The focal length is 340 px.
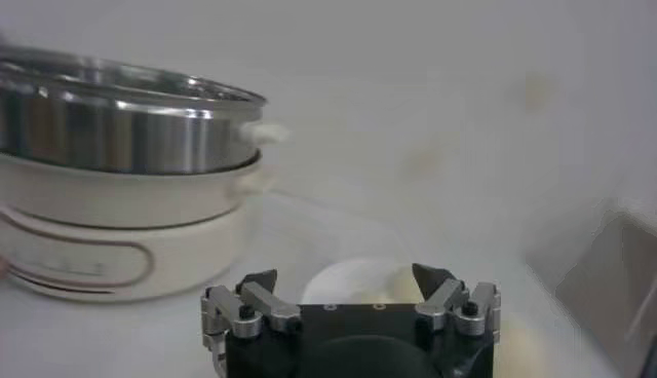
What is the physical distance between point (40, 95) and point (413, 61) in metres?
0.58

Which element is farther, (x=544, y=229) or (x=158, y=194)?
(x=544, y=229)

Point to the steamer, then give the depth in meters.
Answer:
[123,134], 0.287 meters

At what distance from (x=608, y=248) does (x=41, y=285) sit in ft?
3.05

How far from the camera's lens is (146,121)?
0.958 feet

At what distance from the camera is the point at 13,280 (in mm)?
338

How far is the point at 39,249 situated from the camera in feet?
1.03

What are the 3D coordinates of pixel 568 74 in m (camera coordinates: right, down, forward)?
(0.443, -0.225, 0.625)

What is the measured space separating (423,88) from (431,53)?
65 millimetres

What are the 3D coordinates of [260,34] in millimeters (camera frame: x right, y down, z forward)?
(-142, -320, 672)

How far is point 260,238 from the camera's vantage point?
554mm

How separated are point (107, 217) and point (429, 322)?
0.30 metres

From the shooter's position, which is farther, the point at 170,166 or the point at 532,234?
the point at 532,234

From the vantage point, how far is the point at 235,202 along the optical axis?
1.311 feet

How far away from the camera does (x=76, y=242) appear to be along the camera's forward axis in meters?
0.31

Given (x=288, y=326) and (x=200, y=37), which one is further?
(x=200, y=37)

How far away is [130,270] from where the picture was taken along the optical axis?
13.26 inches

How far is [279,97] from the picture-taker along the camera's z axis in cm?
69.9
